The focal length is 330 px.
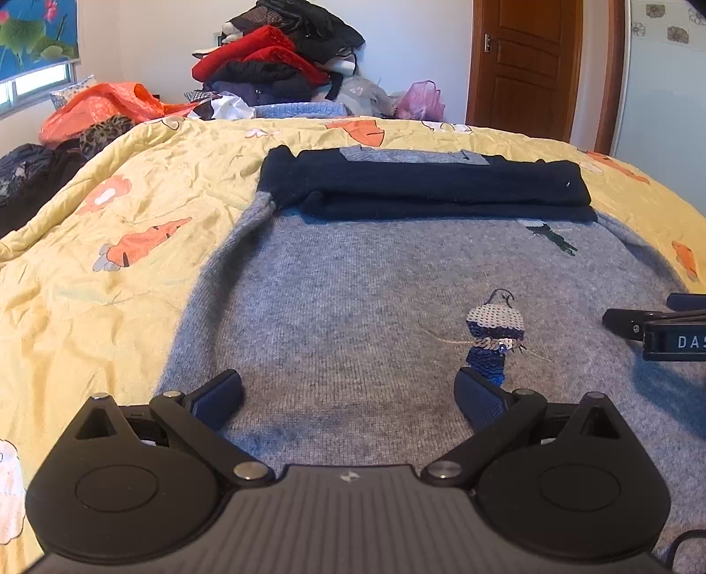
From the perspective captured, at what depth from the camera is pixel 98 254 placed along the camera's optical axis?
233 millimetres

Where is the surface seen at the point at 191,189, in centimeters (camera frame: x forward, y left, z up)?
(33.2, 17.8, 11.8)

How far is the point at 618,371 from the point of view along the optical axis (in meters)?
0.138

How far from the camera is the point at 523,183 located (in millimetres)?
316

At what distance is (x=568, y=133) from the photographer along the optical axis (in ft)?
6.468

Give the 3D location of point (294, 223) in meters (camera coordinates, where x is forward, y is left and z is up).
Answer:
(0.254, 0.042, 0.055)

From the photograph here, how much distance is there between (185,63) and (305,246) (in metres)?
2.622

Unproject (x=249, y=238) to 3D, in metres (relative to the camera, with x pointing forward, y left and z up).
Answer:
(0.229, 0.072, 0.039)

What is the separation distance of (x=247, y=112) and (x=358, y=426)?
0.781 m

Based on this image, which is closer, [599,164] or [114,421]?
[114,421]

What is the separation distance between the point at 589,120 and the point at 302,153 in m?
2.590

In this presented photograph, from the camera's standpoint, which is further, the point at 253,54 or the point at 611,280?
the point at 253,54

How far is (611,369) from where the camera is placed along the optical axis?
0.140m

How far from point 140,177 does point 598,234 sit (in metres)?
0.563

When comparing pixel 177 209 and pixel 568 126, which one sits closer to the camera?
pixel 177 209

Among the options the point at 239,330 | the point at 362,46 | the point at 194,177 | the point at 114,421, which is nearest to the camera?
the point at 114,421

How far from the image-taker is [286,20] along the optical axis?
128.3cm

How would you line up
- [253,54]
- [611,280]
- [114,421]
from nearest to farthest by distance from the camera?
[114,421]
[611,280]
[253,54]

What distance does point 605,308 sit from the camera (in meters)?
0.180

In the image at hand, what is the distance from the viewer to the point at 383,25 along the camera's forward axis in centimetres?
167.3

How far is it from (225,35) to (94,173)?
5.793ft

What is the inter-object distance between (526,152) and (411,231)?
0.390 meters

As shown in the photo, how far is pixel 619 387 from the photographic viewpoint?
13.0 cm
